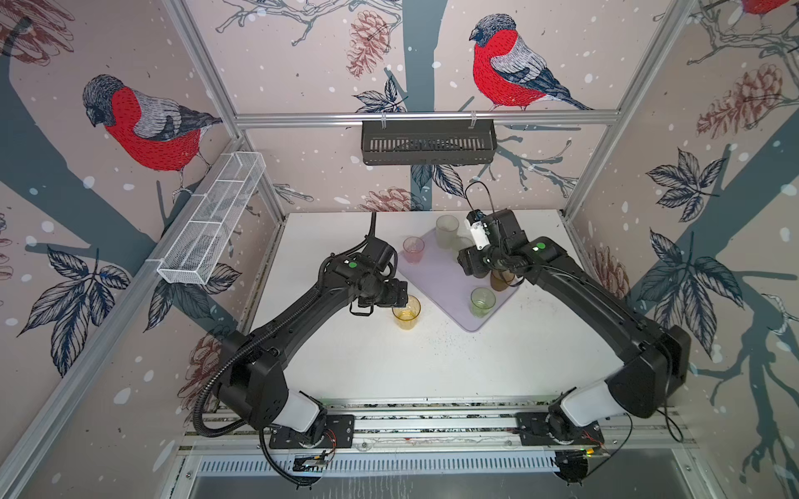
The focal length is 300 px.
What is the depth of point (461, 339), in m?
0.901
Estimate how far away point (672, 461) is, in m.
0.717
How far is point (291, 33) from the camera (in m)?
0.792
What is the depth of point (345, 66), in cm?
85.5
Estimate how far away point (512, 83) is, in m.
0.892
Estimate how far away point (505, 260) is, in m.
0.593
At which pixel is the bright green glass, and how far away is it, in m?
(482, 300), 0.958 m
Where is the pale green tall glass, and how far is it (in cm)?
(446, 224), 105.8 cm
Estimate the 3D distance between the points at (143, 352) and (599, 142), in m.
1.383
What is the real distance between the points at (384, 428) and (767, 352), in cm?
79.8
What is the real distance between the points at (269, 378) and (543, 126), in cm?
101.9
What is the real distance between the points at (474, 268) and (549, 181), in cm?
65.6
